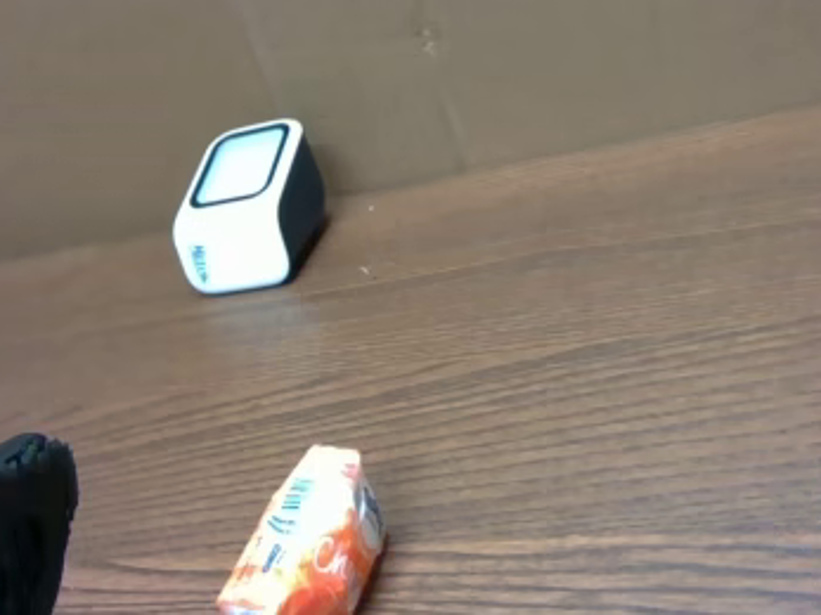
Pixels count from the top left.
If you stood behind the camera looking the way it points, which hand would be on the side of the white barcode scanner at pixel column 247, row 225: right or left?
left
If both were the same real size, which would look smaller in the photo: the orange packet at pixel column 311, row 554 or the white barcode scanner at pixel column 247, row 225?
the white barcode scanner
